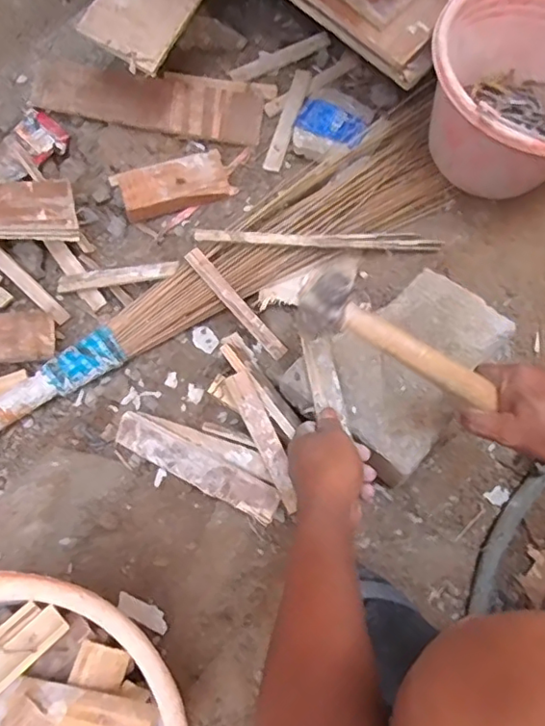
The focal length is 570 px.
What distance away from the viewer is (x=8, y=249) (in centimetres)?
74.0

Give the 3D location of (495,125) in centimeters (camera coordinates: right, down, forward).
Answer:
(23.6, -25.2, 60.9)

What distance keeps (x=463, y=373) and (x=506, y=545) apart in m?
0.284

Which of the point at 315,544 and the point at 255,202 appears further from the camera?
the point at 255,202

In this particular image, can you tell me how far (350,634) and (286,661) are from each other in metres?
0.042

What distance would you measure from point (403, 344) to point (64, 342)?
1.452ft

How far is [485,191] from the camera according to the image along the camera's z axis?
29.97 inches

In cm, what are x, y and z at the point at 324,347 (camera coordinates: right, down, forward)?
(5.5, -1.7, 61.3)

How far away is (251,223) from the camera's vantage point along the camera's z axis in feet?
2.592

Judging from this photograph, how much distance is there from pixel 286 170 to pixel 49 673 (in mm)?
657

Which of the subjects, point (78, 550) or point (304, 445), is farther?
point (78, 550)

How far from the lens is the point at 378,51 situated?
0.700m

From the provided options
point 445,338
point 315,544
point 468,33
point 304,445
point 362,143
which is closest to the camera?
point 315,544

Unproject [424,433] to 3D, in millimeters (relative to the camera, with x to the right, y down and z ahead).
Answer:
(152, 71, 577)

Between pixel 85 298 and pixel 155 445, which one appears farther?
pixel 85 298

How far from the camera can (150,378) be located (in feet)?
2.318

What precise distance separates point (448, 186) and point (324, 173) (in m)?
0.171

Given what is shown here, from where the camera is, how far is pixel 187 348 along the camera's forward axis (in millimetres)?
715

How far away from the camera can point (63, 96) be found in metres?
0.780

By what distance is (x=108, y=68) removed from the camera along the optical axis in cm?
80.2

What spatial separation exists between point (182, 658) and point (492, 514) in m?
0.392

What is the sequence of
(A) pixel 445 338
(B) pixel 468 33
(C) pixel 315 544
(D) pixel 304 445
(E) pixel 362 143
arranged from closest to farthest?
(C) pixel 315 544 → (D) pixel 304 445 → (A) pixel 445 338 → (B) pixel 468 33 → (E) pixel 362 143

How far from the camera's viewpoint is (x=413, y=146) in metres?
0.795
